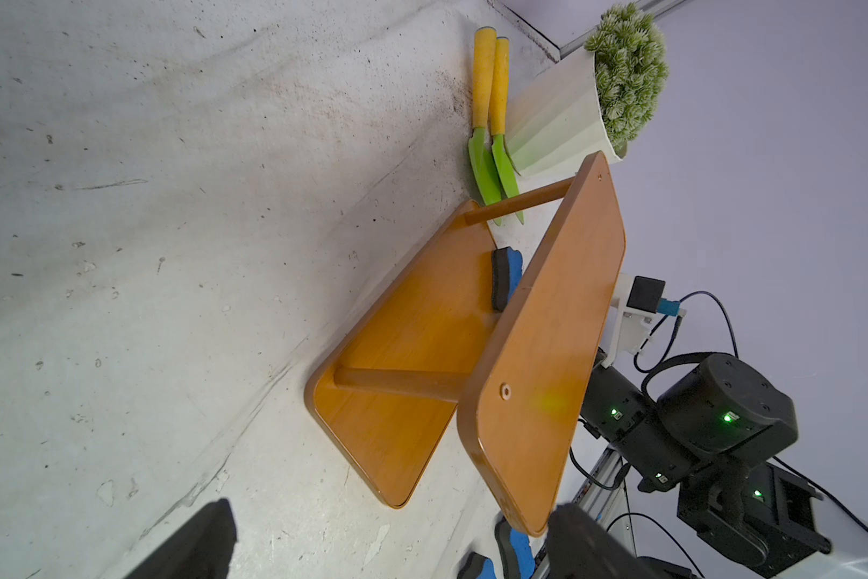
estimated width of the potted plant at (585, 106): 12.3 cm
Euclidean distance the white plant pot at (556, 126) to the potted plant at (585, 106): 3.6 cm
